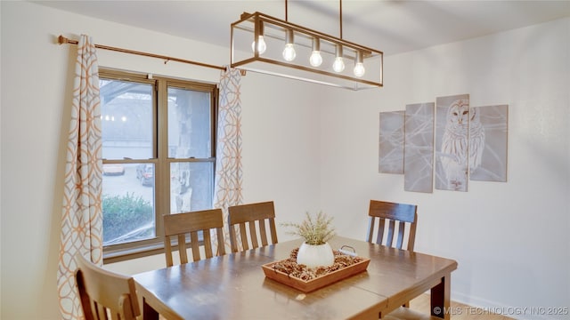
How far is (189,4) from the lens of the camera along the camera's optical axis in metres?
2.51

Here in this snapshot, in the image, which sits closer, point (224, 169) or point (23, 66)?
point (23, 66)

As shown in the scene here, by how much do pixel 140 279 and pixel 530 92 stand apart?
10.3ft

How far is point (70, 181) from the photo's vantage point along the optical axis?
2527 millimetres

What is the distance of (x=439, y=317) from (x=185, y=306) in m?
1.43

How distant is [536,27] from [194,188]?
3.25 meters

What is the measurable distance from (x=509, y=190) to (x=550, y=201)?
29 centimetres

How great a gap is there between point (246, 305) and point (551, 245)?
2.59 m

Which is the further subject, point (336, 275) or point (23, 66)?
point (23, 66)

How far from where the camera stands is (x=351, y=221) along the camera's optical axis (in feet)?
13.7

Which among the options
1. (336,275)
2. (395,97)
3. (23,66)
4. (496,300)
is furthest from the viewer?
(395,97)

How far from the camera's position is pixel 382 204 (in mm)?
2703

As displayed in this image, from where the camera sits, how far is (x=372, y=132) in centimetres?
398

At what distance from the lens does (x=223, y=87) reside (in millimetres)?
3418

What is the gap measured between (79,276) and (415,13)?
2614 millimetres

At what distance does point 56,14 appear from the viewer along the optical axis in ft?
8.48

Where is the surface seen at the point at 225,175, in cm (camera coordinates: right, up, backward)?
(-56, -15, -340)

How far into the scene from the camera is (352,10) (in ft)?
8.40

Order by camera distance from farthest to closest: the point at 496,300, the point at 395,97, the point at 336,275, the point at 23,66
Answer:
the point at 395,97 → the point at 496,300 → the point at 23,66 → the point at 336,275

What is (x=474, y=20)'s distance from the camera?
108 inches

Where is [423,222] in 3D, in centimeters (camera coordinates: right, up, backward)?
(137, -62, -356)

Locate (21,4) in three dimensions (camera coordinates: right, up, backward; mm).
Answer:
(-1795, 1060, -2447)

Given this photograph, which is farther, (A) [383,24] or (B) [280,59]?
(B) [280,59]
